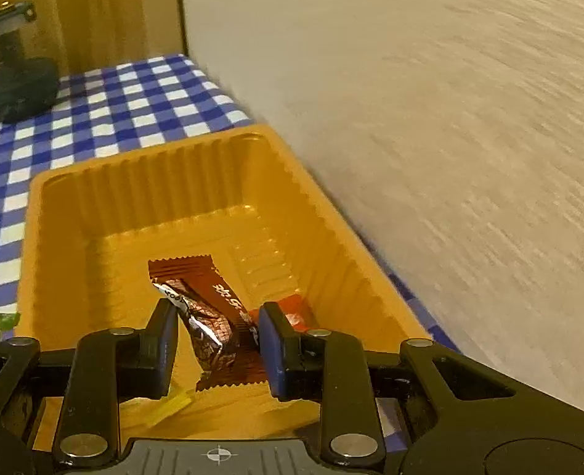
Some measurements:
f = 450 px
What depth does the camera see the brown wrapped bar at pixel 210,317 at?
(a) 11.7 in
(b) 5.4 in
-> b
Which sits closer to the camera, the spot at 275,165 or the spot at 109,24, in this frame?
(a) the spot at 275,165
(b) the spot at 109,24
-> a
For this image, is the camera closer to the spot at 12,110 or not, when compared with the spot at 194,244?
(a) Yes
(b) No
-> b
In this picture, how far from the camera is the spot at 144,444?
(a) 2.3 in
(b) 4.6 in
-> a
